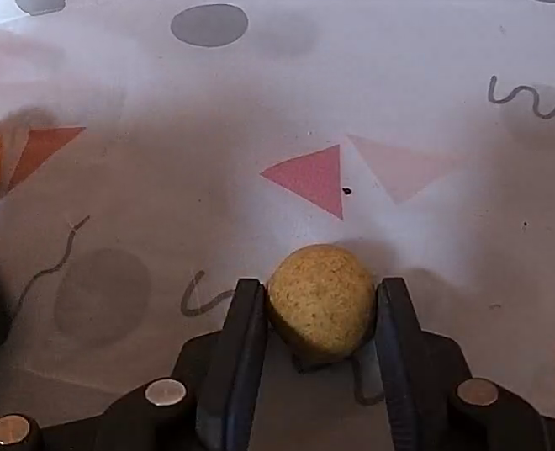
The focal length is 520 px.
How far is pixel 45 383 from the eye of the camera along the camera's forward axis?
12.8cm

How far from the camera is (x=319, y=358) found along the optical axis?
0.379ft

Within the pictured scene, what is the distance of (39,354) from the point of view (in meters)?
0.133

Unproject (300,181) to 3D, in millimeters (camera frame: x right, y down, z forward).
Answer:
(7, -13, 153)

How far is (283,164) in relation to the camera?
157 mm

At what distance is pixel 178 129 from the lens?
0.562 ft

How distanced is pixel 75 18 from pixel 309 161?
143 mm

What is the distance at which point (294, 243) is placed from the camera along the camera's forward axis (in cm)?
14.2

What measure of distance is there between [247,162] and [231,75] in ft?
0.135

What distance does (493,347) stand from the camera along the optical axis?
0.378ft

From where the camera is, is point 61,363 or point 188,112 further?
point 188,112

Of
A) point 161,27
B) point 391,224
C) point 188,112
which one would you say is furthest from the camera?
point 161,27

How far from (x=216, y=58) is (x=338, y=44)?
1.82 inches

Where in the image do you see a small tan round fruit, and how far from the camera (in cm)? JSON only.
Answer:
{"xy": [321, 299], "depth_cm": 11.3}

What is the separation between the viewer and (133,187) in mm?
162

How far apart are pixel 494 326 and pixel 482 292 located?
0.40 inches

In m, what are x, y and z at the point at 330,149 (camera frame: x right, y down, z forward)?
(0.016, -0.023, 0.158)

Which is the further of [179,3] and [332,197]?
[179,3]
